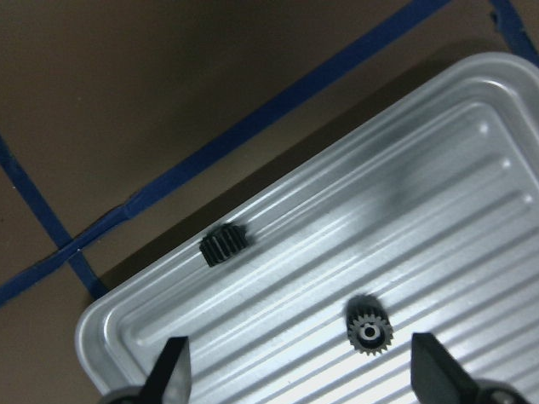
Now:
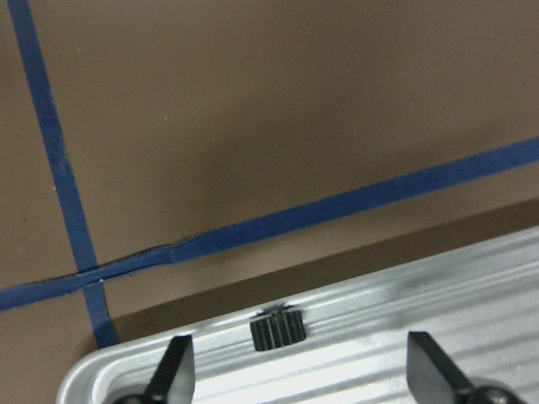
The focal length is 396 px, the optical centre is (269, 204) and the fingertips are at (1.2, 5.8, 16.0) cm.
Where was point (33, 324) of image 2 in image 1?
[40, 300]
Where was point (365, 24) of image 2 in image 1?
out of view
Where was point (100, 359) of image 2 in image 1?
[98, 309]
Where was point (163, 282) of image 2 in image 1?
[127, 236]
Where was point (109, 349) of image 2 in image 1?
[101, 299]
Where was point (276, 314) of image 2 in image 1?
[219, 233]
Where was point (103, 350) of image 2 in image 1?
[97, 302]
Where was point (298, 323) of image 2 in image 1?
[240, 234]
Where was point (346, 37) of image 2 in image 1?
out of view
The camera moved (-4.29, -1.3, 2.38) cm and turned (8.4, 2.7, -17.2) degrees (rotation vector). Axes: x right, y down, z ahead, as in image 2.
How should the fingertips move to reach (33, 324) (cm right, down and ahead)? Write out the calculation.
Match in image 1: (40, 300)
Lens distortion: small
With the camera's turn undone = (40, 300) rotated by (-8.4, -2.7, 17.2) degrees = (-23, 286)
Shift in x = -23 - 33 = -56 px
Pixels from centre = -23 - 269 = -292 px
Depth = (focal length × move right - pixels from centre × move ahead) / shift = (396 × (-4.29) - (-292) × 2.38) / (-56) = (-1698.84 - (-694.96)) / (-56) = -1003.88 / (-56) = 17.9 cm
Right of the camera = (x - centre x) × depth / focal length = (33 - 269) × 17.9 / 396 = -10.7 cm
Down from the camera = (y - centre y) × depth / focal length = (324 - 204) × 17.9 / 396 = 5.4 cm
From the fingertips = (right, down, depth) - fingertips = (-10.7, 5.4, 17.9) - (1.2, 5.8, 16.0) = (-11.9, -0.4, 1.9) cm
Would the fingertips close on that exact spot? no
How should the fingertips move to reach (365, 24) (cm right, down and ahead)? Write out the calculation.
Match in image 1: out of view, so can't triangulate
Depth ≈ 17.7 cm
Right of the camera = (x - centre x) × depth / focal length = (365 - 269) × 17.7 / 396 = 4.3 cm
Down from the camera = (y - centre y) × depth / focal length = (24 - 204) × 17.7 / 396 = -8.0 cm
From the fingertips = (right, down, depth) - fingertips = (4.3, -8.0, 17.7) - (1.2, 5.8, 16.0) = (3.1, -13.8, 1.7) cm
Would the fingertips close on that exact spot? no
